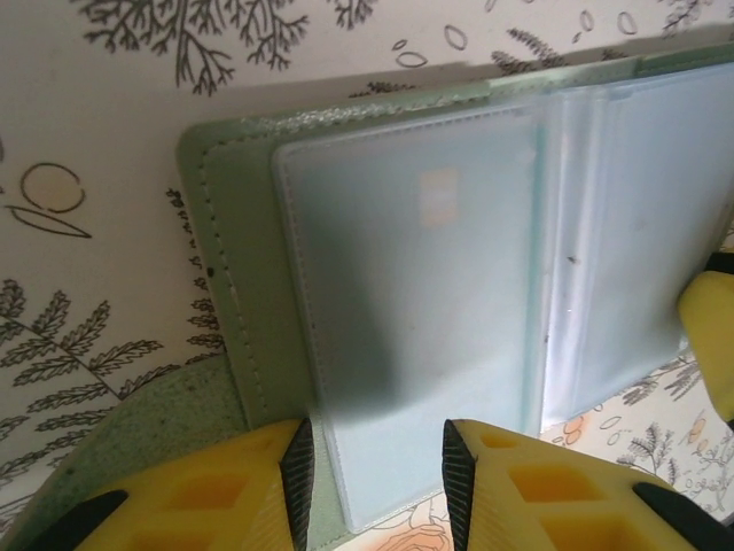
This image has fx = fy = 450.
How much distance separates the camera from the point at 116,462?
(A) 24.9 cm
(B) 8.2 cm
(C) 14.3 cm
(B) 8.2 cm
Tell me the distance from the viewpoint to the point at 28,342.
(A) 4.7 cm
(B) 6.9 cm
(B) 6.9 cm
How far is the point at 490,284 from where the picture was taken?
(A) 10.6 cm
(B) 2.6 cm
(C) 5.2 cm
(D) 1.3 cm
(A) 10.6 cm
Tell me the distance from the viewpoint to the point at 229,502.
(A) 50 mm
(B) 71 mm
(B) 71 mm
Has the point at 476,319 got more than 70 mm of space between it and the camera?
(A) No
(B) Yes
(B) Yes
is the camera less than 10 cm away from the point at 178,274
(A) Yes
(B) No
(A) Yes
